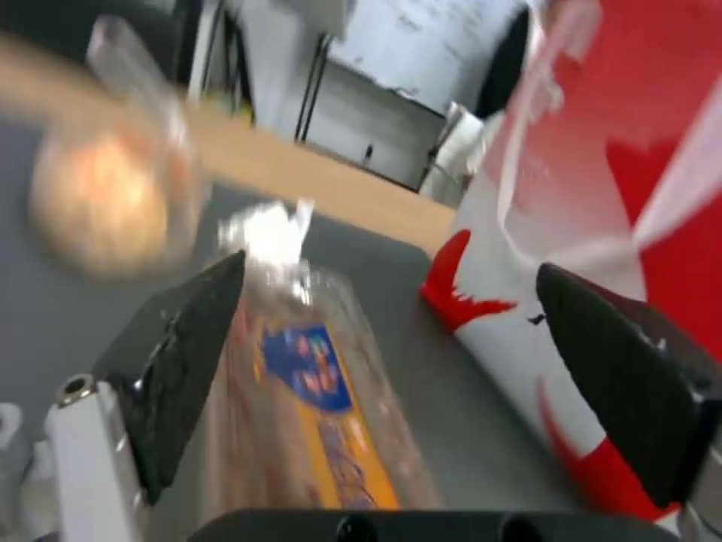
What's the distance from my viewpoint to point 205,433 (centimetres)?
18.9 cm

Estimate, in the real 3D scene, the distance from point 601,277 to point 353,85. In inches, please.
111.7 in

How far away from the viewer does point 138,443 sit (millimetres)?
70 mm

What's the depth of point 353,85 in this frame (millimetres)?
2845 mm

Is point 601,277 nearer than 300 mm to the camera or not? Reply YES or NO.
YES

